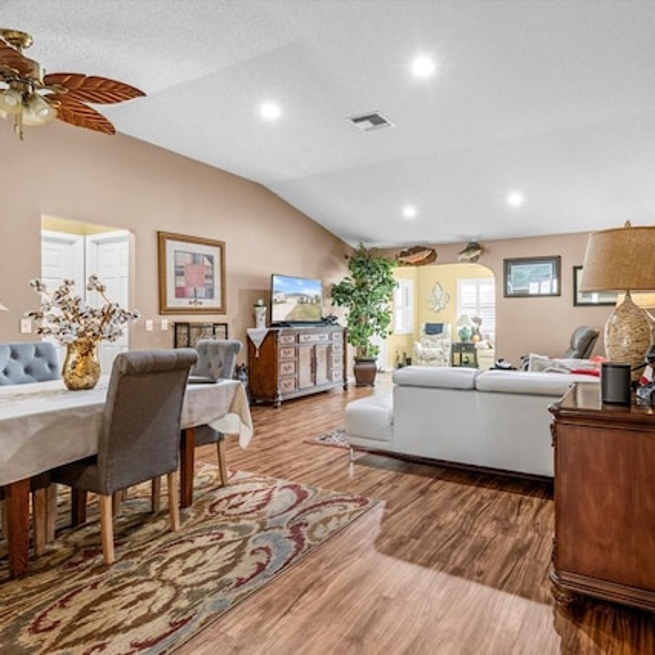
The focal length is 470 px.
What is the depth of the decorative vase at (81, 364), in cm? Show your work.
Edges: (81, 337), (81, 390)
Actual size ≈ 29.1 cm
Size in pixels = 390 - 337 = 53 px
Depth = focal length × actual size / size in pixels = 470 × 29.1 / 53 = 258.1 cm
